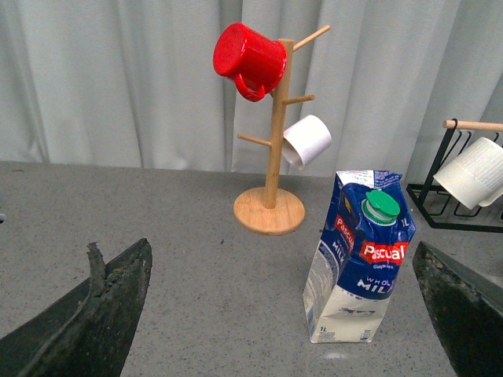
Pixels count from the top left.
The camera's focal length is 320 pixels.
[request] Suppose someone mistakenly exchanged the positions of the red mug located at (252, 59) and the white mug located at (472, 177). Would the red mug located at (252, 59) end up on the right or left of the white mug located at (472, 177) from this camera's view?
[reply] right
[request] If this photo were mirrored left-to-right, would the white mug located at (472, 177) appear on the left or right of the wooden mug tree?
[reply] left
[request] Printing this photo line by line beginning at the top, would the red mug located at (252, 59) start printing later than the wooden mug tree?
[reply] no
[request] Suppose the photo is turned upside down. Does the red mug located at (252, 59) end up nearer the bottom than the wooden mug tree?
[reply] yes
